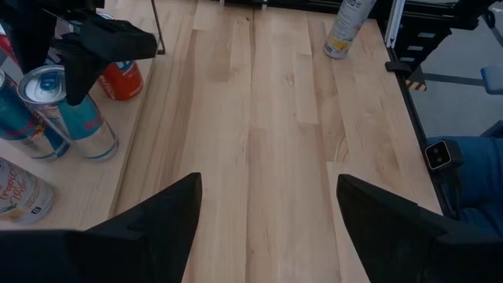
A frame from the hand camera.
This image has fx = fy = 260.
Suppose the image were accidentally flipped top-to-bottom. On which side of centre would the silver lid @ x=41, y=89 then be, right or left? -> left
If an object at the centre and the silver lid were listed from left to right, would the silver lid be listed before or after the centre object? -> before
